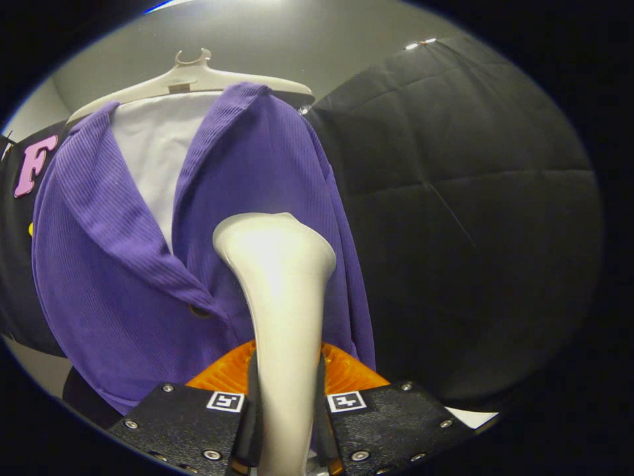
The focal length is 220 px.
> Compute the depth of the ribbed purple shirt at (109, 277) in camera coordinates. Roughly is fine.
0.09 m
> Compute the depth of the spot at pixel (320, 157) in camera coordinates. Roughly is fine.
0.21 m
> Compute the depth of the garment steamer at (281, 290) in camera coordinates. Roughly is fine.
0.11 m
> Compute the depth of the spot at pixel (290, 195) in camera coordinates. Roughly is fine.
0.17 m
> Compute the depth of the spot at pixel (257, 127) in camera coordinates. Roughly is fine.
0.16 m
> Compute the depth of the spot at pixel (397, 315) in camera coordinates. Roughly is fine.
0.54 m
